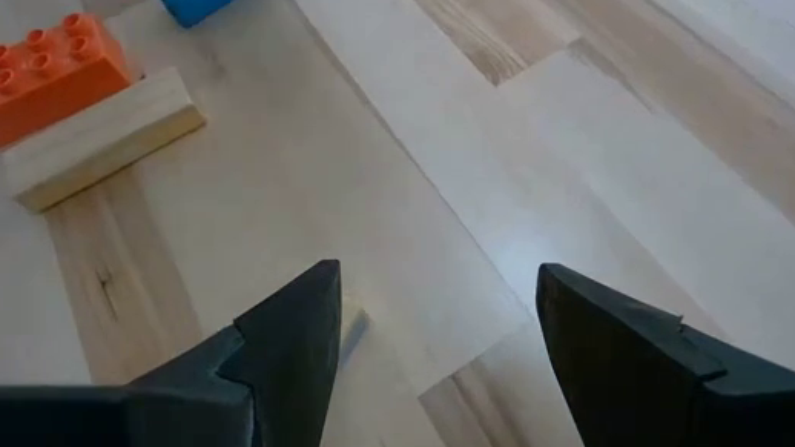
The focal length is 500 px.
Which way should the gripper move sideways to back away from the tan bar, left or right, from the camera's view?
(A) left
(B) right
(B)
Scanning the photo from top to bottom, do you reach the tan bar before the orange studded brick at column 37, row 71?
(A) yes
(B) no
(B)
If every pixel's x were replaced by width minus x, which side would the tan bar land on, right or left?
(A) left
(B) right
(B)
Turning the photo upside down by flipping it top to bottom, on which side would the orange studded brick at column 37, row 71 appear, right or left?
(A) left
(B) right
(A)
